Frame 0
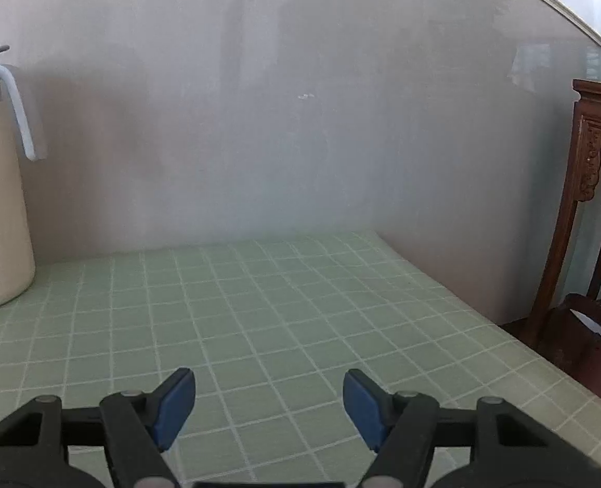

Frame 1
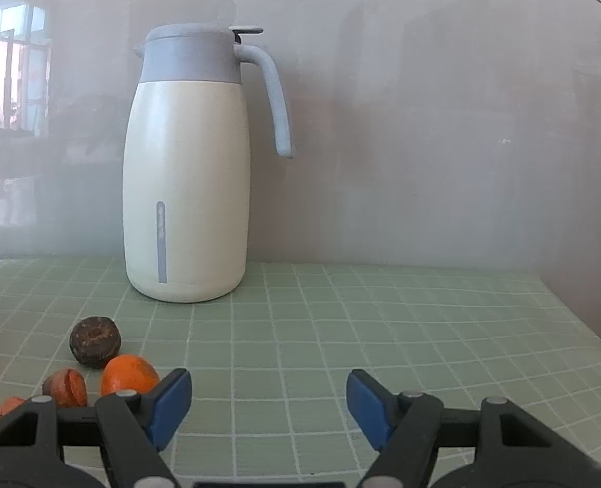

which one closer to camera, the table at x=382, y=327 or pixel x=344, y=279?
table at x=382, y=327
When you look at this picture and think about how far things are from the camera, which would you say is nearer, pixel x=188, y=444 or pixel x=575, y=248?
pixel x=188, y=444
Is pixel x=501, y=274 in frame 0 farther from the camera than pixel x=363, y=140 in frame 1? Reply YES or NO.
YES
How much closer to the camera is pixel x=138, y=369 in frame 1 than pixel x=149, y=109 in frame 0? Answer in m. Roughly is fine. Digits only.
0.22
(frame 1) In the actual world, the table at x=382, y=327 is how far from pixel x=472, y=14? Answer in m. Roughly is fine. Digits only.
0.44
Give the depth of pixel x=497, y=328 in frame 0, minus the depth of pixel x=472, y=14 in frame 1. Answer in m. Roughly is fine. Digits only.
-0.08
